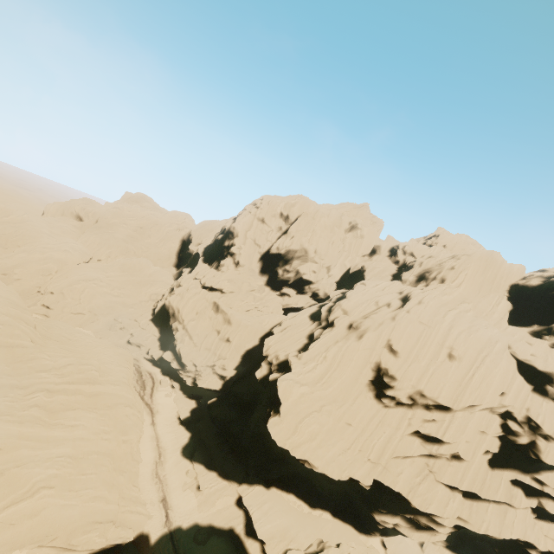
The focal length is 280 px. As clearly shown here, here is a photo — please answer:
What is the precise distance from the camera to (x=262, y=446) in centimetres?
3484

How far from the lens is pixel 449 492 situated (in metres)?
29.7

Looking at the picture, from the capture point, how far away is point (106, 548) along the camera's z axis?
2544 centimetres

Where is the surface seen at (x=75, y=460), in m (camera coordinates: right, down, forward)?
(-18.05, 16.42, 24.84)

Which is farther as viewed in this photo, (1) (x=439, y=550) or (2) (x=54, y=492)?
(1) (x=439, y=550)

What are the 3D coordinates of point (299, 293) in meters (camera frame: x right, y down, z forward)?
(4.74, 3.48, 57.19)

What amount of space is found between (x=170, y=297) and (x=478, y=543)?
193 ft

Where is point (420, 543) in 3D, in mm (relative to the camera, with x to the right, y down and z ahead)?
(19734, 36666, 38156)

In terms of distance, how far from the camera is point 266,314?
51.1 m

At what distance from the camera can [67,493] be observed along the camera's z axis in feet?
75.5

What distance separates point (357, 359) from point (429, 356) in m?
7.69

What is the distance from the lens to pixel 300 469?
38250mm

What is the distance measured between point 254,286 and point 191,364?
58.0 ft

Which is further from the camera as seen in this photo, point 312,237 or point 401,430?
point 312,237

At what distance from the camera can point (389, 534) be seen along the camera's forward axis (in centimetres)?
3506

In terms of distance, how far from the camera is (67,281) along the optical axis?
170 ft

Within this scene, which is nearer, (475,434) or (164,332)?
(475,434)

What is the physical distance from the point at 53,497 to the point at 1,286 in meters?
26.4

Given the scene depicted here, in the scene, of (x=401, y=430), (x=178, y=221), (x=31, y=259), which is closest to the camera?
(x=401, y=430)

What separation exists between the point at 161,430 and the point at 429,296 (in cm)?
4304

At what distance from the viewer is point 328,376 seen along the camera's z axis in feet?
106

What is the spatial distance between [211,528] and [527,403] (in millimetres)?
38789

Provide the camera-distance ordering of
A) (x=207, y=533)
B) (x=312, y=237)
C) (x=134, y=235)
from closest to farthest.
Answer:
(x=207, y=533) < (x=312, y=237) < (x=134, y=235)
